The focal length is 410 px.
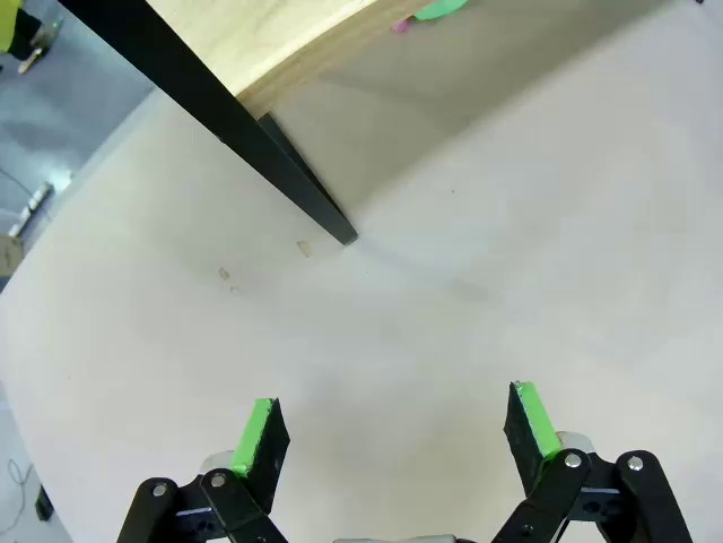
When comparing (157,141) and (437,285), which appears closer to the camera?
(437,285)

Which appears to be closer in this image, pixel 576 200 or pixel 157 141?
pixel 576 200

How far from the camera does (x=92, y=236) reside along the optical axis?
0.298 metres

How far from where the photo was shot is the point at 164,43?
66mm

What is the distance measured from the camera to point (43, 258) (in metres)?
0.311

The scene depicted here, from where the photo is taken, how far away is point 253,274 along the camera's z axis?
263 millimetres

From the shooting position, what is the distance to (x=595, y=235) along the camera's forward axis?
8.88 inches

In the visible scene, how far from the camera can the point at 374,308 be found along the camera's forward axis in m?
0.246

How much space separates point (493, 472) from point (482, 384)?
0.056m

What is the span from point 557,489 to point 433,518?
17.6cm

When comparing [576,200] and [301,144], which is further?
[301,144]

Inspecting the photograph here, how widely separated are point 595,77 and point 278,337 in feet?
0.934

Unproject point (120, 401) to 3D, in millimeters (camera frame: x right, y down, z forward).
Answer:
(-193, 96, 273)

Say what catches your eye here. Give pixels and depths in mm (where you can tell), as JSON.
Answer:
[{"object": "green scrap", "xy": [444, 8]}, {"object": "tan tabletop", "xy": [508, 259], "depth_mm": 234}, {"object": "shelf", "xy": [297, 43], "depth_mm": 97}]

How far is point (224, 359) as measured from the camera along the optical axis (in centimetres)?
26.0

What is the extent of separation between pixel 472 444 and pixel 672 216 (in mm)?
197

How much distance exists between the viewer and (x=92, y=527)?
26.6 cm

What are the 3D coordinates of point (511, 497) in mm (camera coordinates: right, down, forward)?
(89, 133, 215)
